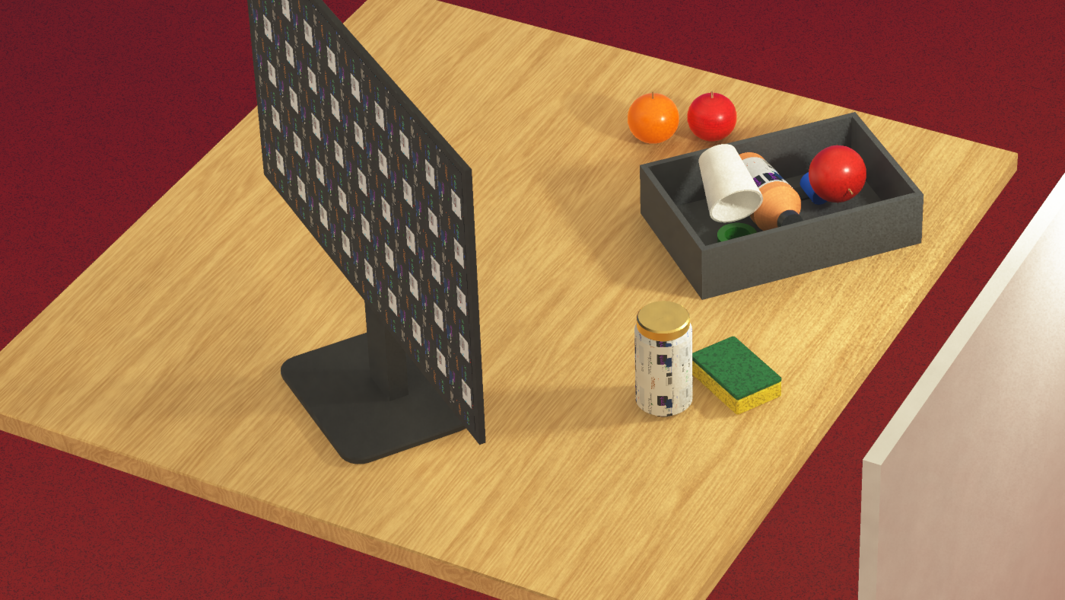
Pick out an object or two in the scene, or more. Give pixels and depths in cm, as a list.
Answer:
- cup [728, 184]: 428.1 cm
- monitor [373, 233]: 395.1 cm

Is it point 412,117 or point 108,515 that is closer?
point 412,117

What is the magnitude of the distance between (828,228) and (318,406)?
67.8 centimetres

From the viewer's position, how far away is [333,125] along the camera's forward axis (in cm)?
396.6

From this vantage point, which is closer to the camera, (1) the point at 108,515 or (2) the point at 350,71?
(2) the point at 350,71

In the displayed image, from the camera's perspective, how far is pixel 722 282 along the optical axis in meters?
4.27

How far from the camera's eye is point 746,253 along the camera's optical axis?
13.975ft

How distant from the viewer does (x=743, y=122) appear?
15.039 feet

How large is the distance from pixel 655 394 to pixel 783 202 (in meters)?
0.38

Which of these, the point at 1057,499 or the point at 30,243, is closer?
the point at 1057,499

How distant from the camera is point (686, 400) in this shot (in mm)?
4090

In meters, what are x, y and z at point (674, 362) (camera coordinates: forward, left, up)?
(4.043, -0.166, -0.073)

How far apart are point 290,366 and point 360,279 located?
190mm

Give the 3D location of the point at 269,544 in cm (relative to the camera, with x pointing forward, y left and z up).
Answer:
(504.1, 38.3, -35.5)

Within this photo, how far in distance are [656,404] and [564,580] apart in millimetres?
303

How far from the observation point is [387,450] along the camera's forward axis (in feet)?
13.28

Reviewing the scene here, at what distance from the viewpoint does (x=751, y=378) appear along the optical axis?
410.4cm

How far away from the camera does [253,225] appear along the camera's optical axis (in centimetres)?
443.3
